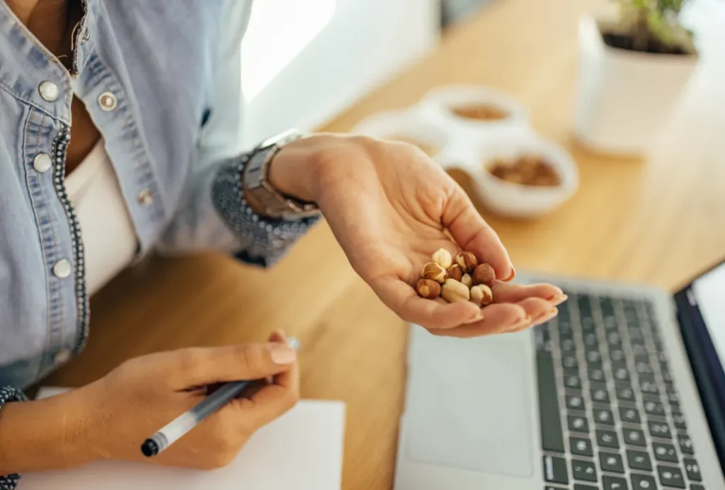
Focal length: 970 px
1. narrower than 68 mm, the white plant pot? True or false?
False
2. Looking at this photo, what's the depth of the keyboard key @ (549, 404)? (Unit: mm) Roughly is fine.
~595 mm
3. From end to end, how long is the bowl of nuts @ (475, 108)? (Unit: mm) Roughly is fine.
~91 mm
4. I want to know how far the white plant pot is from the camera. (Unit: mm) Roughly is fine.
~786 mm
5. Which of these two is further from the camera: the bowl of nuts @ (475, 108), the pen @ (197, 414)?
The bowl of nuts
